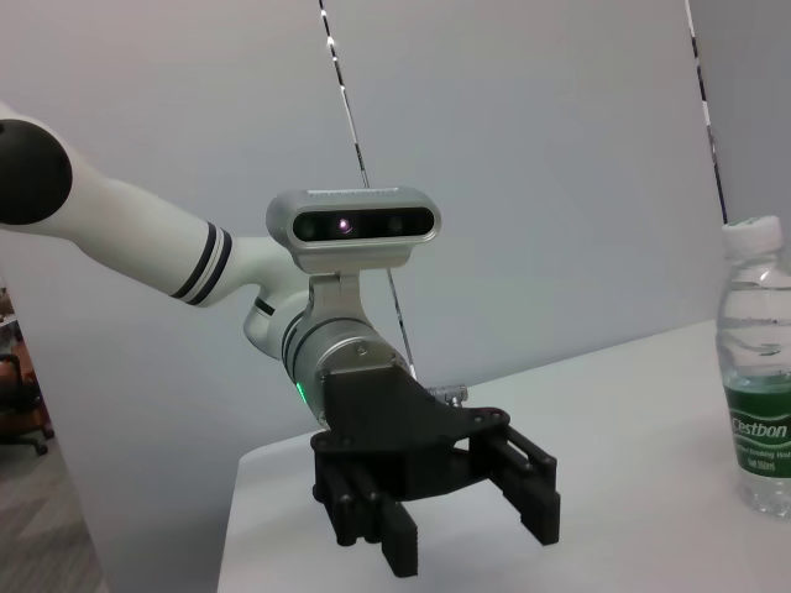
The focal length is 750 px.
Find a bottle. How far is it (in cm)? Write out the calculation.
Location: (760, 370)
Edges: (753, 219), (753, 507)
Size in the image = 507 - 219 = 288 px
Real size ≈ 17.8 cm
Distance from the camera = focal length × real size / size in the image = 750 × 17.8 / 288 = 46.4 cm
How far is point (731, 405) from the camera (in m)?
0.459
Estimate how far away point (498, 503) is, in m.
0.560
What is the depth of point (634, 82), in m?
0.850
